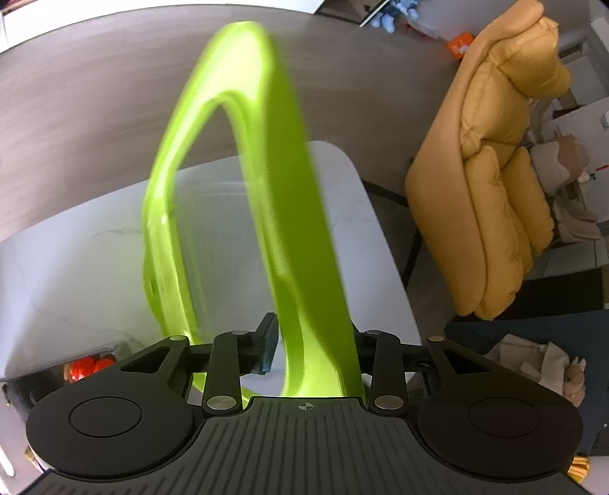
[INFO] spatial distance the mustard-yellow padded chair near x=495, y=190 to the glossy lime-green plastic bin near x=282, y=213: 81.0 cm
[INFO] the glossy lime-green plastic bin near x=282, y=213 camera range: 8.7 cm
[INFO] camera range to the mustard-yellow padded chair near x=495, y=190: 66.2 cm
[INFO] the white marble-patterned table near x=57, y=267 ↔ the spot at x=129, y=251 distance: 12.7 cm
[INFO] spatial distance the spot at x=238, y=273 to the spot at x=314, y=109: 105.0 cm
